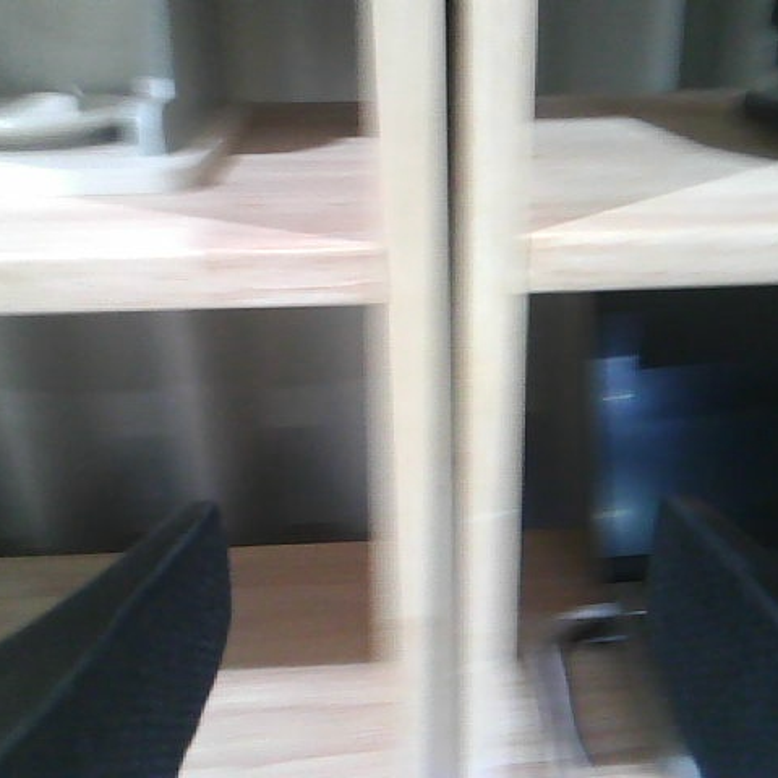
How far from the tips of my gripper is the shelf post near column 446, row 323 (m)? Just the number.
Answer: 0.147
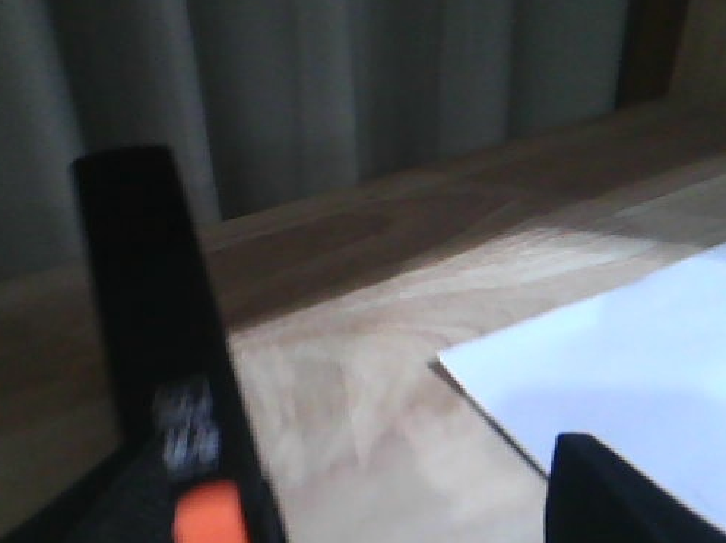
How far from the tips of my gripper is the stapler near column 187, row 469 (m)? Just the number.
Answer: 0.100
